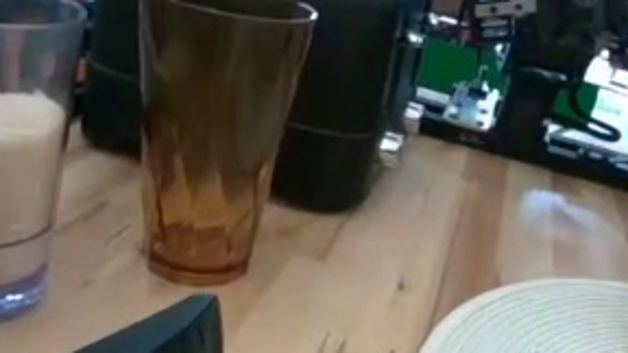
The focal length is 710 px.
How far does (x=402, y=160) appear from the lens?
681 millimetres

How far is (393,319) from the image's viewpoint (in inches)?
16.68

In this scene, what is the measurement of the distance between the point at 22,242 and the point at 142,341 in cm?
29.0

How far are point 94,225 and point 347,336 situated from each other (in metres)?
0.177

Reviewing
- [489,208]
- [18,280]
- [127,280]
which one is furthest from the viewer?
[489,208]

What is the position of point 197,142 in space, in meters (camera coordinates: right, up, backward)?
(-0.060, 0.017, -0.388)

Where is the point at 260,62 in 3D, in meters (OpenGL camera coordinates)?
(-0.026, 0.058, -0.370)

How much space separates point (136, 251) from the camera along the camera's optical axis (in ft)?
1.452

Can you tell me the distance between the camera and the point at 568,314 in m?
0.458

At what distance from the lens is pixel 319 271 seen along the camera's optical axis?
46.2cm

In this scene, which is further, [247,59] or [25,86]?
[247,59]

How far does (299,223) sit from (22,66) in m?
0.247

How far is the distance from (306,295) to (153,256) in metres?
0.092

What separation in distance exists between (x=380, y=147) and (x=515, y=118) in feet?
0.767

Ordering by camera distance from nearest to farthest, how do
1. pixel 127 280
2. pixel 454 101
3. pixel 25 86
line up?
pixel 25 86 → pixel 127 280 → pixel 454 101

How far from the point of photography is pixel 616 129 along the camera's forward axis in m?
0.779

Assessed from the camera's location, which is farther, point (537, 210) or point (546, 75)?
point (546, 75)

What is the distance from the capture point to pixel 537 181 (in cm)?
70.0

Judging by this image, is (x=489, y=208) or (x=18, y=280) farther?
(x=489, y=208)

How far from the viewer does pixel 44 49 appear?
12.55 inches

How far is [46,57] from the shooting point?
1.057 feet

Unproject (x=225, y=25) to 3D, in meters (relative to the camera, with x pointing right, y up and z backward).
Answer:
(-0.041, 0.074, -0.357)

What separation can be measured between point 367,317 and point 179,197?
0.422 ft
